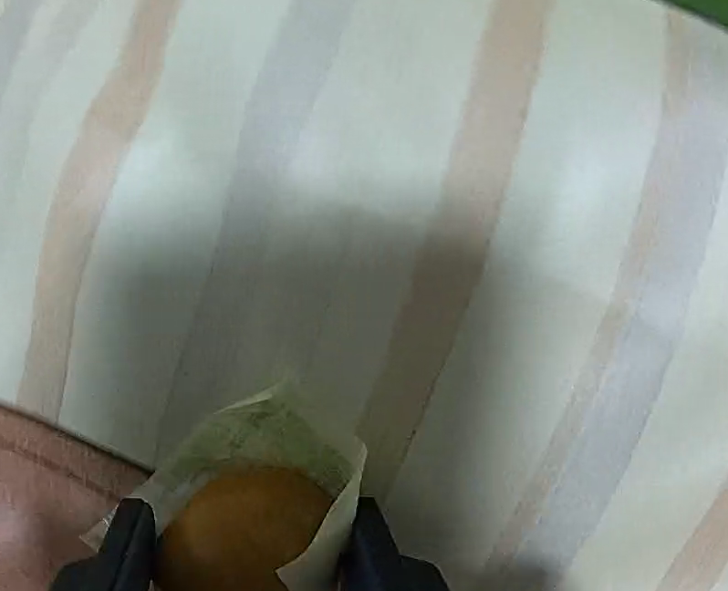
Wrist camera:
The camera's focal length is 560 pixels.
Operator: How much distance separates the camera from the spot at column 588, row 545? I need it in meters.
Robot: Around 0.089 meters.
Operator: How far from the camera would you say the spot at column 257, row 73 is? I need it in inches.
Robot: Maybe 4.2 inches.
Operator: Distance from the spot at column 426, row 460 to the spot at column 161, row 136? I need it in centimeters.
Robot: Approximately 8.3 centimeters.
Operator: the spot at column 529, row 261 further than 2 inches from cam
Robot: yes
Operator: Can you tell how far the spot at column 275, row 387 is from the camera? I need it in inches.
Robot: It's about 4.1 inches away.
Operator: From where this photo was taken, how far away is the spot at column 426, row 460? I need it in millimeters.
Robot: Looks like 98 millimeters.
